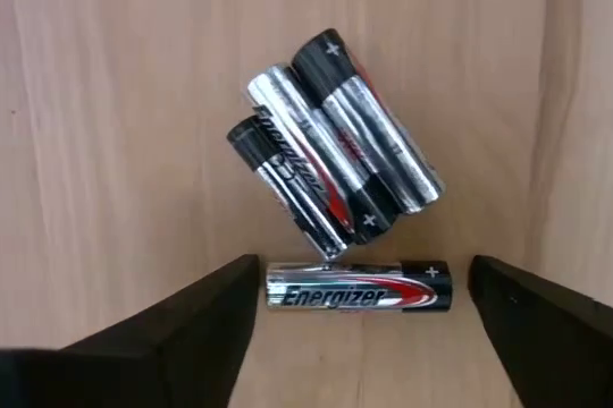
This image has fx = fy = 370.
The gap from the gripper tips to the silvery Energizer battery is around 0.7 inches.
